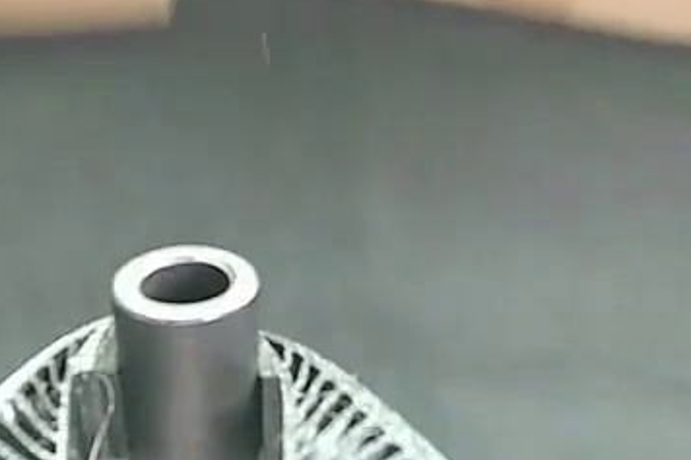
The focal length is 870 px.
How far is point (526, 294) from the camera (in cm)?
30.9
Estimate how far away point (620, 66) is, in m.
0.390
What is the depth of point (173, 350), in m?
0.108
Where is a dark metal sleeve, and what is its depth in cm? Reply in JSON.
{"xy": [193, 365], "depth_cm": 10.9}
